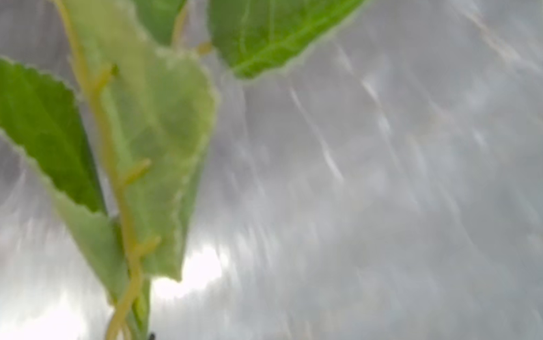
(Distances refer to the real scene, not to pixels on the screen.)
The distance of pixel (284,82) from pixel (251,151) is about 1.7cm.
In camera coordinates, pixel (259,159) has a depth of 11.4cm.
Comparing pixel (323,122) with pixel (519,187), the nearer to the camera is pixel (323,122).
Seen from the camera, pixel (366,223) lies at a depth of 13.2cm.
